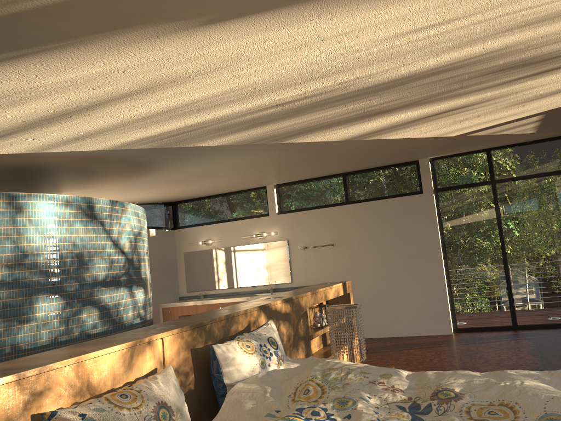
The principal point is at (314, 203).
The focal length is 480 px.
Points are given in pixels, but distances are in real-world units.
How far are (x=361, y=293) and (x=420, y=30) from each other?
5.30m

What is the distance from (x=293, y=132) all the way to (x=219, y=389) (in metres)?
1.71

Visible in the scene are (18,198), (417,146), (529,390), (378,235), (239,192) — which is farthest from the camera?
(239,192)

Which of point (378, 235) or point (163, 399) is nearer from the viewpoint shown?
point (163, 399)

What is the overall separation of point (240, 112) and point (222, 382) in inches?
55.5

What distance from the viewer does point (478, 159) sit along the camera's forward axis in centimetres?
678

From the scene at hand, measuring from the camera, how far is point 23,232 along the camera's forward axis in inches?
99.2

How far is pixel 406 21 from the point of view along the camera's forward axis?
217cm

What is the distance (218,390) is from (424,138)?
299 cm

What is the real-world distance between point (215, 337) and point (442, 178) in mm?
5134

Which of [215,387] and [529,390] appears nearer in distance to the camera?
[529,390]

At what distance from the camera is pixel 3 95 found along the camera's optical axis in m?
1.91

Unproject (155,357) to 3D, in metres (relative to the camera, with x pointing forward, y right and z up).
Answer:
(2.06, -0.67, -0.66)

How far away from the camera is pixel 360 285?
23.4 feet

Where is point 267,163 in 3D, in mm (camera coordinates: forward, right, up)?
(4568, -446, 379)

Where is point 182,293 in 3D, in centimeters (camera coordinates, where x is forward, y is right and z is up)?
(824, -224, -153)

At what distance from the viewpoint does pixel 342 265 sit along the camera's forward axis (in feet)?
23.8

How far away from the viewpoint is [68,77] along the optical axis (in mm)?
1901

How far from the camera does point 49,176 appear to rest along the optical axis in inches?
135

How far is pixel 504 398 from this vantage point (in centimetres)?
192

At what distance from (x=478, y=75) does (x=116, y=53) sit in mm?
2224

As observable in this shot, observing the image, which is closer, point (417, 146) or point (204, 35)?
point (204, 35)

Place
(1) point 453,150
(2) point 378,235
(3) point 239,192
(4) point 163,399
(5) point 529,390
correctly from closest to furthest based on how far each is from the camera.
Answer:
(4) point 163,399, (5) point 529,390, (1) point 453,150, (2) point 378,235, (3) point 239,192
